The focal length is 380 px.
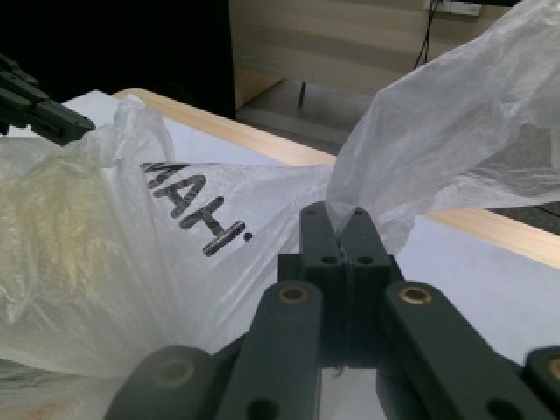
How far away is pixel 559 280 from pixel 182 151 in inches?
16.42

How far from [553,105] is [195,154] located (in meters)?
0.411

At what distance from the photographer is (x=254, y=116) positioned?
1.994 metres

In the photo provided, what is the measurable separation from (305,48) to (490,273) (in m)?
1.476

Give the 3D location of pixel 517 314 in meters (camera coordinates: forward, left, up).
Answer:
(0.278, -0.179, -0.079)

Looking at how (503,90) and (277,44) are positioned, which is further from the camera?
(277,44)

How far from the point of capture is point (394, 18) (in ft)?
4.317

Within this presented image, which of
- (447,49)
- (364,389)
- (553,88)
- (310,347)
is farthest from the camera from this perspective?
(447,49)

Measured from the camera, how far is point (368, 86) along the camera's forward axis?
5.017 ft

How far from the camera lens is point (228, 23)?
52.34 inches

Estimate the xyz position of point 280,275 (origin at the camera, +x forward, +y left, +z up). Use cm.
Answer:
(9.1, 0.0, -1.6)

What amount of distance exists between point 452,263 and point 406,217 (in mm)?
200

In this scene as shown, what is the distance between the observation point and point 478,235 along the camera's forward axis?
35.9 centimetres

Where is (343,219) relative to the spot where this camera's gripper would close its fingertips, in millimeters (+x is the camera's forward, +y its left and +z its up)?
(-3, -4, 4)

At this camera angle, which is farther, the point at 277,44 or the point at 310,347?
the point at 277,44

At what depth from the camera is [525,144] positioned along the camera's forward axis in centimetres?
12.7

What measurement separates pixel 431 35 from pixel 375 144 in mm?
1365

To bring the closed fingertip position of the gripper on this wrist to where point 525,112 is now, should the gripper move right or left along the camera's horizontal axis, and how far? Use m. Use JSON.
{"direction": "right", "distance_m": 0.065}

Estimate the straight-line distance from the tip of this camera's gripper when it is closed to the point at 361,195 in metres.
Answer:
0.033

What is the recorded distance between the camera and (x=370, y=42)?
4.656 feet

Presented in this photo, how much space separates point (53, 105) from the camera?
0.302 m

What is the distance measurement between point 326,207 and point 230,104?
57.22 inches

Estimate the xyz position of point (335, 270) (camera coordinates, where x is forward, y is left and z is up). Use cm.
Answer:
(8.2, -1.2, -1.3)

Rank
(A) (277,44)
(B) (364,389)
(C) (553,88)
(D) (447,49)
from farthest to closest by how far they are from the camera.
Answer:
(A) (277,44) → (D) (447,49) → (B) (364,389) → (C) (553,88)

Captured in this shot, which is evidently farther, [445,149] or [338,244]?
[445,149]

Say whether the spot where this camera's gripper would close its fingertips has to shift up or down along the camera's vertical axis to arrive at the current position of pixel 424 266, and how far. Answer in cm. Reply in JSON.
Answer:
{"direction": "down", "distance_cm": 4.2}

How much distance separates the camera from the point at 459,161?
0.133 m
